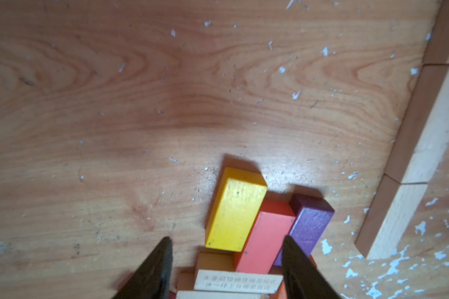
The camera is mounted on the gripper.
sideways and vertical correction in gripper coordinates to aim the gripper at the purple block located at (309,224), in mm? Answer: Right 63 mm, down 25 mm
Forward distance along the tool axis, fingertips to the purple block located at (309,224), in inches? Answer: 1.3 in
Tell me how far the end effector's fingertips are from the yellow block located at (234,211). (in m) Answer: 0.030 m
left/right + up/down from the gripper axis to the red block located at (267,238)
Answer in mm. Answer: Right 31 mm, down 34 mm
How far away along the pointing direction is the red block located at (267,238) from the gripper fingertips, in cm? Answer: 2.9 cm
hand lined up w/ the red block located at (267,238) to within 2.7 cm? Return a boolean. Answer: False
